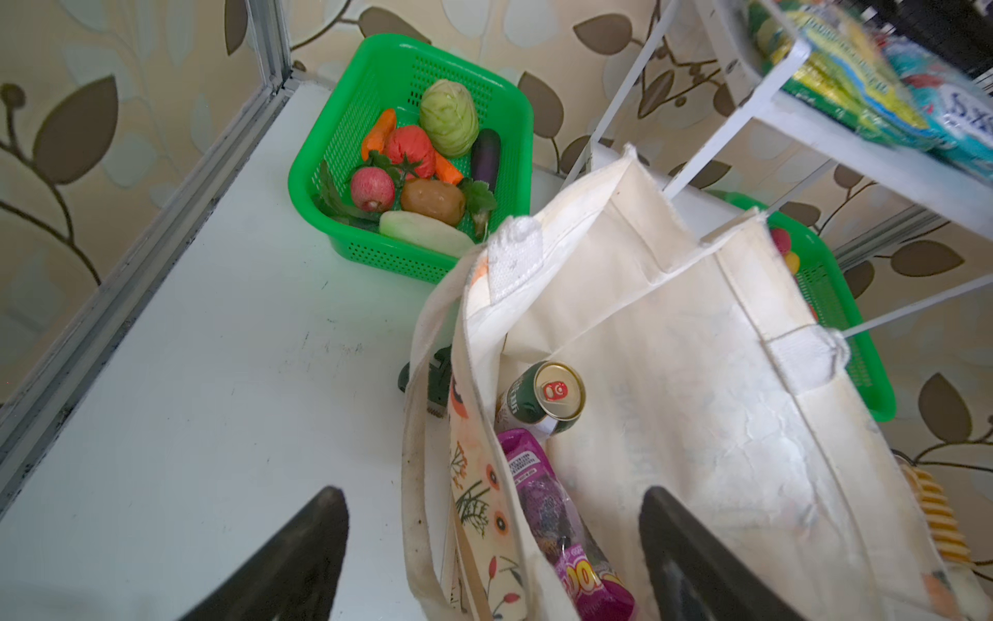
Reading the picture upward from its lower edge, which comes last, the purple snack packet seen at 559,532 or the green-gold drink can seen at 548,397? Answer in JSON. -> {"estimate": "the green-gold drink can"}
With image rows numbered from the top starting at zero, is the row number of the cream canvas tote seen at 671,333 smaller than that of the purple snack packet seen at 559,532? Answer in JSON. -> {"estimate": "yes"}
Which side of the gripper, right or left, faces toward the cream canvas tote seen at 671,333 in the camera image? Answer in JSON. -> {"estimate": "right"}
